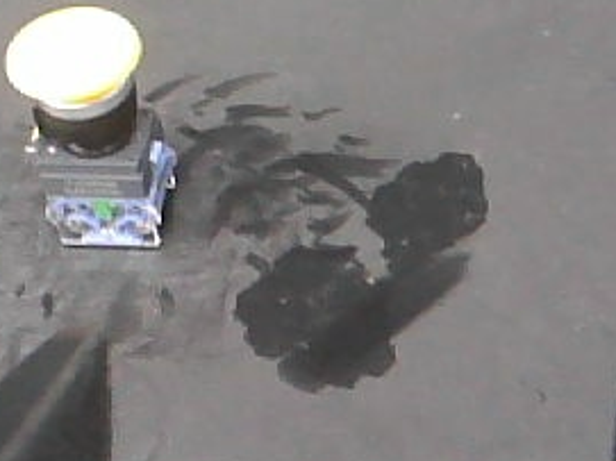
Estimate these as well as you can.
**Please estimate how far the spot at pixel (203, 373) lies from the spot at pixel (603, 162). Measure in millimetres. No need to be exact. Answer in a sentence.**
The segment joining the spot at pixel (203, 373) and the spot at pixel (603, 162) has a length of 155 mm.

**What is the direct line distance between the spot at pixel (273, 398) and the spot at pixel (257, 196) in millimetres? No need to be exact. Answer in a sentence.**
In the real scene, the spot at pixel (273, 398) and the spot at pixel (257, 196) are separated by 81 mm, point to point.

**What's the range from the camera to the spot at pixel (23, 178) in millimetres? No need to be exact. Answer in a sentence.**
In this image, the depth of the spot at pixel (23, 178) is roughly 400 mm.

